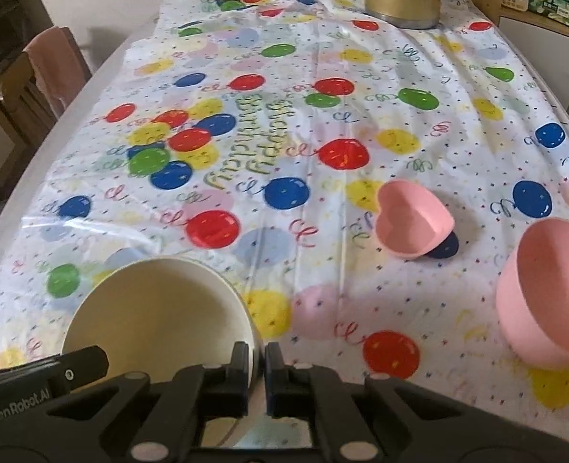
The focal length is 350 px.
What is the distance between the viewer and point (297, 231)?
11.72 inches

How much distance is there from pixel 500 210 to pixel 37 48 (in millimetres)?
1196

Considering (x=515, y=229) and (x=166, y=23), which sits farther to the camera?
(x=166, y=23)

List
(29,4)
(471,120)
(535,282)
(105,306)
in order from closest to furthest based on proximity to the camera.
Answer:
1. (105,306)
2. (535,282)
3. (471,120)
4. (29,4)

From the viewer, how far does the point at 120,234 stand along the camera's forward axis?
32.1 centimetres

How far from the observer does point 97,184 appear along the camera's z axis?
1.211 ft

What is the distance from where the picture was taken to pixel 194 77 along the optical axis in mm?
474

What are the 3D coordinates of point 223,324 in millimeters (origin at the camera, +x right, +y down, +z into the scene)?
(-30, 46, 170)

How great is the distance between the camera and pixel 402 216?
0.29 metres

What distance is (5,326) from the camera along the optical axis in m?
0.27

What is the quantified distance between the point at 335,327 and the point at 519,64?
49.2 cm

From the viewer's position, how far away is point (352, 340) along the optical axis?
0.788ft

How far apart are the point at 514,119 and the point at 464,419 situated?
0.43 metres

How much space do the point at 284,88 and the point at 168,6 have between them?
1.499 ft

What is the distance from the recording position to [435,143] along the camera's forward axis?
1.126 feet

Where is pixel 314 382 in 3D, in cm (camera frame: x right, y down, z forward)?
(0.8, 4.0, 8.8)

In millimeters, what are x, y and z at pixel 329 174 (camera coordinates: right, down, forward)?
(43, -54, 332)

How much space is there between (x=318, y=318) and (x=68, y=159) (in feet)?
1.28

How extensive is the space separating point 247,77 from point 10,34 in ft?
10.18

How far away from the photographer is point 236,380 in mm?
95

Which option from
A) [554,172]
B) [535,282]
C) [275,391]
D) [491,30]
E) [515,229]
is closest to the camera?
[275,391]

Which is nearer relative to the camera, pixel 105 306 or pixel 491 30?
pixel 105 306

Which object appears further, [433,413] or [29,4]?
[29,4]
